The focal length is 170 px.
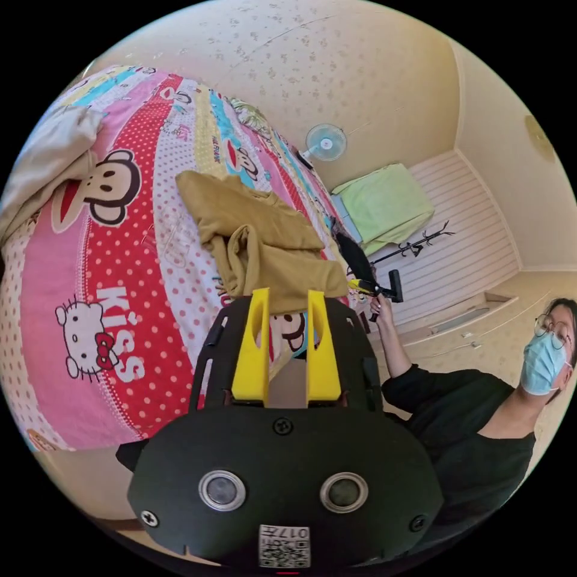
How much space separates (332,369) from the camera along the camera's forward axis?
7.1cm

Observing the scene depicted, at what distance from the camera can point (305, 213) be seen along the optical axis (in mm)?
729

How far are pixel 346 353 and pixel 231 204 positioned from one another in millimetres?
339

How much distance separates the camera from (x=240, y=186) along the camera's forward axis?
0.380 m

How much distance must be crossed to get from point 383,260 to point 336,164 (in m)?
1.505

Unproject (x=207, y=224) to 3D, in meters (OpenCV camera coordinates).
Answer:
(-0.133, -0.111, 0.239)

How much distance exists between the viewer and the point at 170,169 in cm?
24.3

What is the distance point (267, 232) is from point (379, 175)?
2.493 m

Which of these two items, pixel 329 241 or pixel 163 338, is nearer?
pixel 163 338

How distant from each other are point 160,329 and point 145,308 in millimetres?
31

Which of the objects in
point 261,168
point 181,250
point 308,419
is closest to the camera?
point 308,419

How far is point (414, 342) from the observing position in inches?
58.26

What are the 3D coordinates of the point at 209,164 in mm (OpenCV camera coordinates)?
(-217, -348, 346)

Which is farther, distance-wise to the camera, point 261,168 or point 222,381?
point 261,168

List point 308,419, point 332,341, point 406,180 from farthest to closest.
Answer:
point 406,180
point 332,341
point 308,419

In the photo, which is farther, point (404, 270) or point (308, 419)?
point (404, 270)

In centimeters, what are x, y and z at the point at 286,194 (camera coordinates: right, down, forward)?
(-1.6, -42.5, 65.5)

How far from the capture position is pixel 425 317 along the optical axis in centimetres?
203.0

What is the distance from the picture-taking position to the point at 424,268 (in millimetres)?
1989

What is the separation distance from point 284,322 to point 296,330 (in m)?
0.036

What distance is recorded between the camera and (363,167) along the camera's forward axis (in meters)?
1.820

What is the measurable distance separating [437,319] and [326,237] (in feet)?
7.451

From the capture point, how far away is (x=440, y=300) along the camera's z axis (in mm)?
1899
